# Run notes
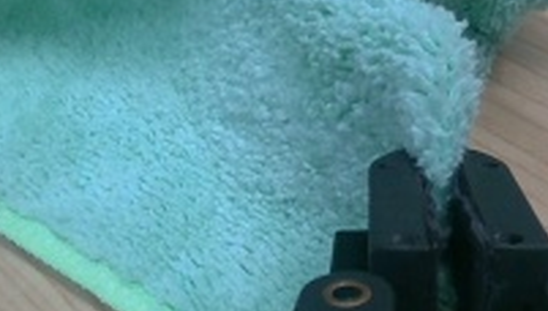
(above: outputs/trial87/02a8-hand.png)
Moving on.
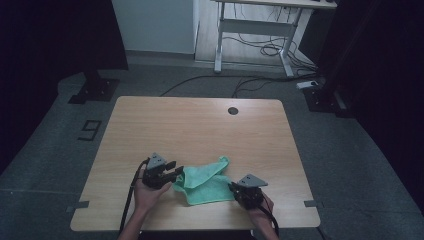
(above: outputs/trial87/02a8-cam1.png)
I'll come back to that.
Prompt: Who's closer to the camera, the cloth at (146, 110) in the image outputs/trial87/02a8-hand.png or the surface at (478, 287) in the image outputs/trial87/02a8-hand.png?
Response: the surface at (478, 287) in the image outputs/trial87/02a8-hand.png

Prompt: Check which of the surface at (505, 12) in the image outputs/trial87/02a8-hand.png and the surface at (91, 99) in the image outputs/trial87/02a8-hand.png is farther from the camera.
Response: the surface at (91, 99) in the image outputs/trial87/02a8-hand.png

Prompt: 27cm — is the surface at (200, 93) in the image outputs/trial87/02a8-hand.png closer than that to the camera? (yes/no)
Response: yes

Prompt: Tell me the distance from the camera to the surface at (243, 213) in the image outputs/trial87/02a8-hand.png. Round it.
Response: around 12cm

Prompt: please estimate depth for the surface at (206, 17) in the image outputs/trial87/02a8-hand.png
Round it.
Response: around 13cm

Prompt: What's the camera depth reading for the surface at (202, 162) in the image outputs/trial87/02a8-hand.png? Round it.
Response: around 13cm

